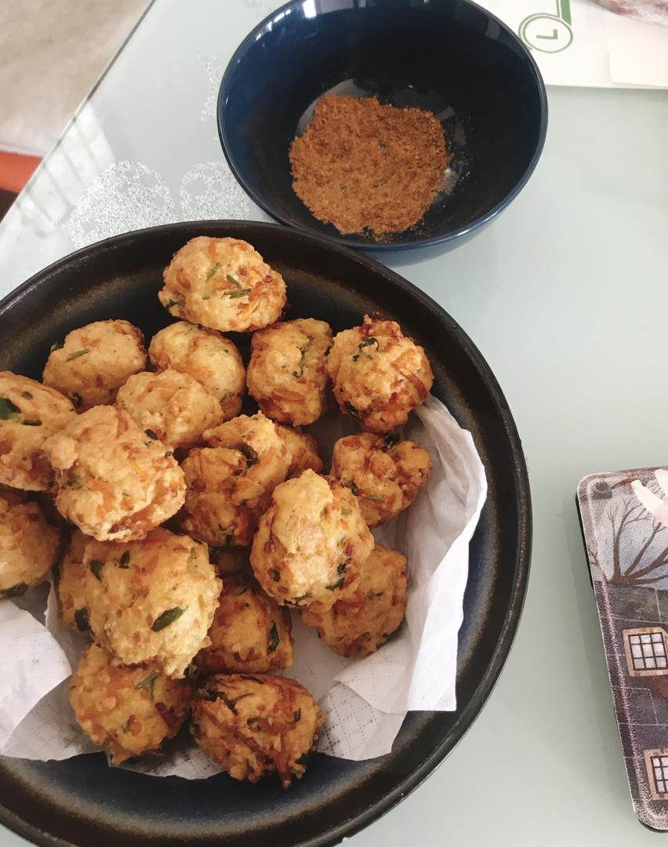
Looking at the spice powder in bowl @ (368, 165), how wide is it? Report lengths in cm.
6.0
Determine the physical width of the golden fried dough ball @ (141, 596). Report lengths in cm.
5.2
Who is nearer to the camera, the golden fried dough ball @ (141, 596) or the spice powder in bowl @ (368, 165)?
golden fried dough ball
